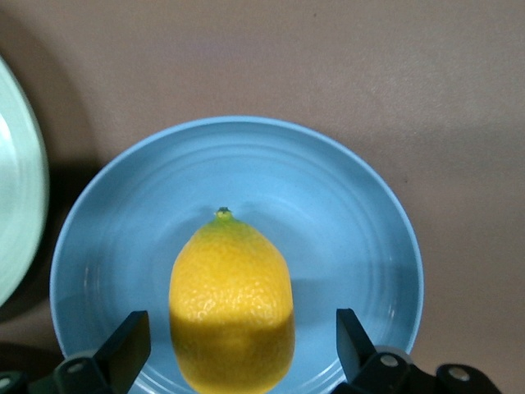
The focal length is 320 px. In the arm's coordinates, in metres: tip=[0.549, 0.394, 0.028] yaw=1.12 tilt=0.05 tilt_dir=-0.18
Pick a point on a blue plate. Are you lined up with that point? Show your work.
Blue plate: pixel (344, 213)
Going straight down, the gripper lands at: (243, 313)
Offset right in the image ≈ 0.054 m
Offset up in the image ≈ 0.049 m
Image right, in the arm's axes = (cos(yaw), sin(yaw)) = (cos(1.12), sin(1.12)) = (0.436, 0.900)
Image up, in the arm's axes = (-sin(yaw), cos(yaw)) = (-0.900, 0.436)
Move = offset right * image right + offset up * image up = 0.054 * (0.436, 0.900) + 0.049 * (-0.900, 0.436) = (-0.021, 0.070) m
New position = tip + move = (0.549, 0.394) + (-0.021, 0.070) = (0.528, 0.464) m
Distance to move = sqrt((-0.021)^2 + 0.070^2) = 0.073 m
Lined up (within 0.02 m)? 0.073 >= 0.02, so no
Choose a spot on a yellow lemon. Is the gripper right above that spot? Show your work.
Yellow lemon: pixel (231, 312)
Going straight down, the gripper lands at: (243, 313)
Offset right in the image ≈ -0.003 m
Offset up in the image ≈ 0.018 m
Image right, in the arm's axes = (cos(yaw), sin(yaw)) = (cos(1.12), sin(1.12)) = (0.436, 0.900)
Image up, in the arm's axes = (-sin(yaw), cos(yaw)) = (-0.900, 0.436)
Move = offset right * image right + offset up * image up = -0.003 * (0.436, 0.900) + 0.018 * (-0.900, 0.436) = (-0.018, 0.005) m
New position = tip + move = (0.549, 0.394) + (-0.018, 0.005) = (0.531, 0.399) m
Distance to move = sqrt((-0.018)^2 + 0.005^2) = 0.019 m
Lined up (within 0.02 m)? 0.019 < 0.02, so yes
